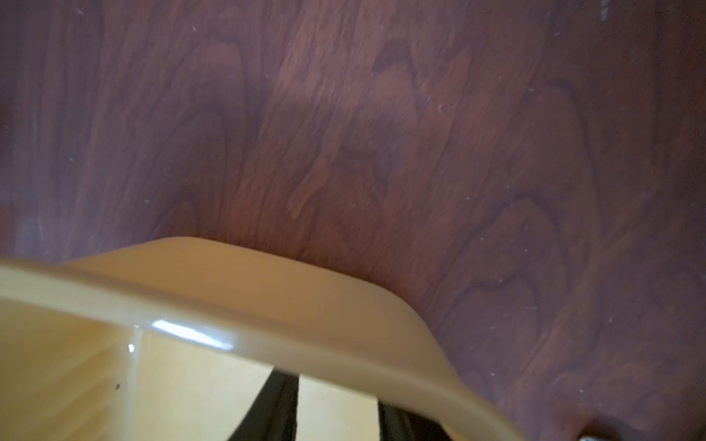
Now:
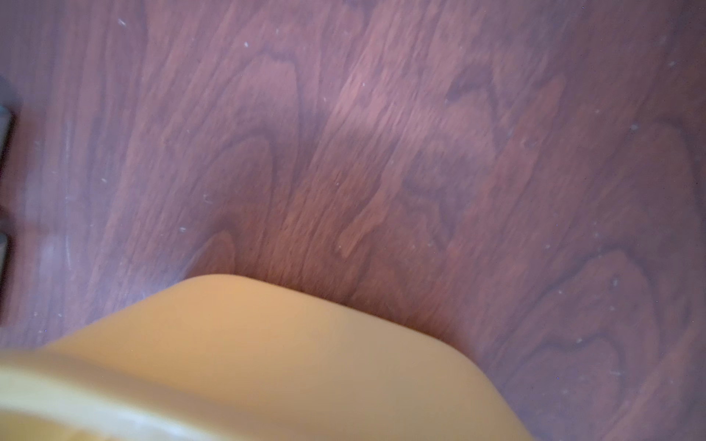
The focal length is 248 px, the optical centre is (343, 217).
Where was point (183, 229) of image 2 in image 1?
[147, 201]
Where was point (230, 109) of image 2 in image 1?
[183, 88]
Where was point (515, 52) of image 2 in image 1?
[428, 28]
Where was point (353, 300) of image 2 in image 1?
[304, 256]
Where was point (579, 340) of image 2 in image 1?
[501, 280]
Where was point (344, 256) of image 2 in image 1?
[294, 217]
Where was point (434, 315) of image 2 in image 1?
[376, 267]
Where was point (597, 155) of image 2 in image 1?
[503, 116]
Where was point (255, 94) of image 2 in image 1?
[204, 74]
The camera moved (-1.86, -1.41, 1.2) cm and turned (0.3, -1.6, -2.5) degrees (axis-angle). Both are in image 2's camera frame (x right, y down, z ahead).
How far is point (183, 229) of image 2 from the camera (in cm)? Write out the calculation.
In image 1: (147, 201)
Lens distortion: small
Corrected for the turn = (147, 201) rotated by (-0.3, 1.6, 2.5) degrees = (159, 194)
Parallax in y = 194 − 229 = -35 px
Pixels from centre = 194 − 217 = -23 px
Depth = (focal length × move down − pixels from centre × move ahead) ÷ parallax = (248 × (-1.41) − (-23) × 1.2) ÷ (-35) = (-349.68 − (-27.6)) ÷ (-35) = -322.08 ÷ (-35) = 9.2 cm
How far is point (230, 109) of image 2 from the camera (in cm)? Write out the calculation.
In image 1: (183, 88)
Lens distortion: small, but non-square pixels can throw off triangulation
Depth by eye ≈ 8.9 cm
